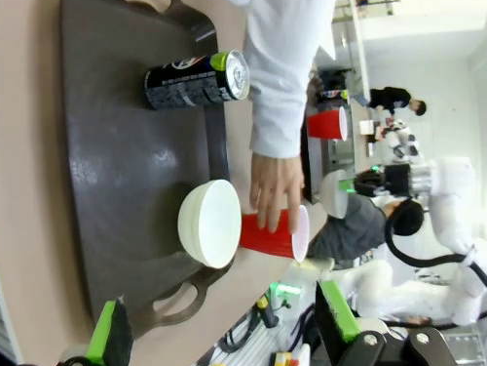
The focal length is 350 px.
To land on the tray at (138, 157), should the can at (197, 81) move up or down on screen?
down
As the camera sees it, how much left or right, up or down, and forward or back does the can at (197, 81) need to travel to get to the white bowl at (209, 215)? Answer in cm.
1.5 cm right, then 14.7 cm down, then 5.8 cm forward
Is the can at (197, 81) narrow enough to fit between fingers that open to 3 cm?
no
